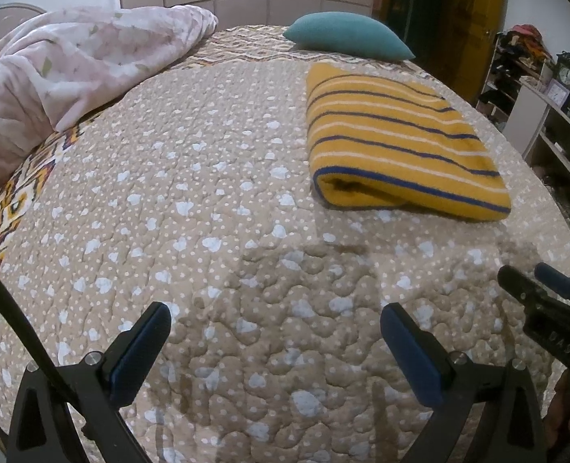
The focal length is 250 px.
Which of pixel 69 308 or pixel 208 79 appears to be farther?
pixel 208 79

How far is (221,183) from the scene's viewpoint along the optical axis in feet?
0.73

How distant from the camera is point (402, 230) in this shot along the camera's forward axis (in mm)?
191

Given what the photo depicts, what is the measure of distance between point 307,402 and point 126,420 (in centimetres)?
10.8

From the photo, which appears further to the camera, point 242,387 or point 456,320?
point 456,320

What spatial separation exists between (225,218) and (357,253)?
10.6 centimetres

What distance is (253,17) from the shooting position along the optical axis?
147.5 centimetres

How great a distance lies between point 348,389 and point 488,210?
210 mm

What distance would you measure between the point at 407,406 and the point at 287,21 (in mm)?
2326

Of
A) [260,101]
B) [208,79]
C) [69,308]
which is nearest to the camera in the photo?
[69,308]

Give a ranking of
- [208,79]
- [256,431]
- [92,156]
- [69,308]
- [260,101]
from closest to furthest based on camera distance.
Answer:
[256,431], [69,308], [92,156], [260,101], [208,79]

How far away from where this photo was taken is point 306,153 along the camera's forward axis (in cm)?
25.3

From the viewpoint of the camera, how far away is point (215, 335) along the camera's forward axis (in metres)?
0.14

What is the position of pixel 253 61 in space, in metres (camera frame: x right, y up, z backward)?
(-0.074, 0.421, -0.510)

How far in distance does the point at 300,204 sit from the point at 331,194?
0.104 feet

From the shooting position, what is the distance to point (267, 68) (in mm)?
470

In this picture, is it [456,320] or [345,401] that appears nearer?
[345,401]

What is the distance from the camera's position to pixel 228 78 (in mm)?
416

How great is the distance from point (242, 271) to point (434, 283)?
0.14 m

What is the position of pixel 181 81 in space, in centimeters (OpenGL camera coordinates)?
(-21.1, 31.3, -41.7)

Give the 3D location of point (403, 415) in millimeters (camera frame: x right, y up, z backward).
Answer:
(71, -108, -105)

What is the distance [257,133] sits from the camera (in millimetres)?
277

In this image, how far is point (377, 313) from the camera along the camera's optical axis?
0.15 metres
